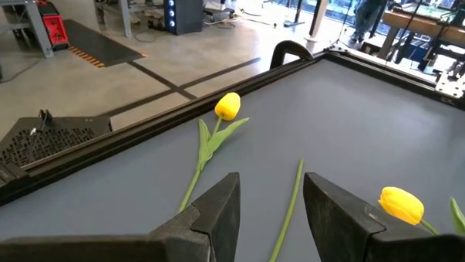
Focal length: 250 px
Q: How far must you still advance to be level with the bare green stem near column 289, row 213?
A. 3.6 in
B. 5.2 in
C. 7.5 in
A: B. 5.2 in
Q: Which way and how far, horizontally and vertically, to line the fingers up with the bare green stem near column 289, row 213?
A. 1.3 in right; 4.4 in up
B. 1.3 in left; 4.4 in down
C. 1.3 in left; 4.4 in up
D. 1.3 in right; 4.4 in down
A: D. 1.3 in right; 4.4 in down
